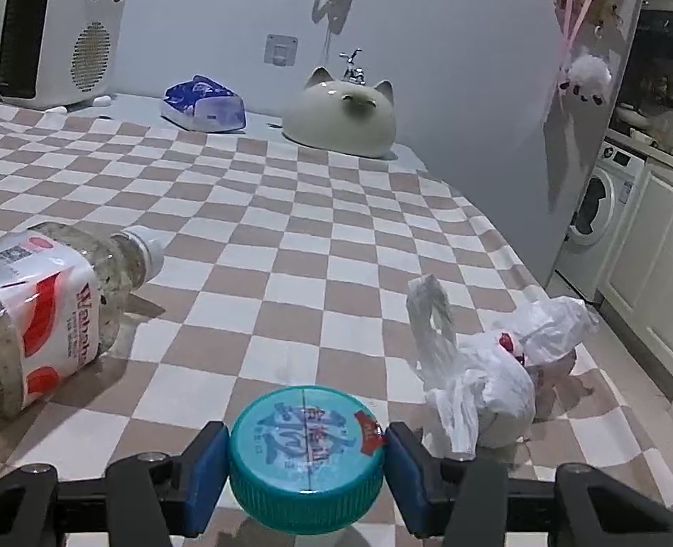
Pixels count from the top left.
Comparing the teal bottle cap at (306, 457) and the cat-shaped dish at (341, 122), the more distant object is the cat-shaped dish.
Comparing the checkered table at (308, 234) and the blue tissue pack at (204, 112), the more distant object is the blue tissue pack.
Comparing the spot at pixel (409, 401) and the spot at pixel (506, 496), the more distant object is the spot at pixel (409, 401).
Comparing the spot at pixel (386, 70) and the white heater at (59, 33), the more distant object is the spot at pixel (386, 70).
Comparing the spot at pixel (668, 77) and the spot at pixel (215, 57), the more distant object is the spot at pixel (668, 77).
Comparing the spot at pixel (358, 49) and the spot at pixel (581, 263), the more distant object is the spot at pixel (581, 263).
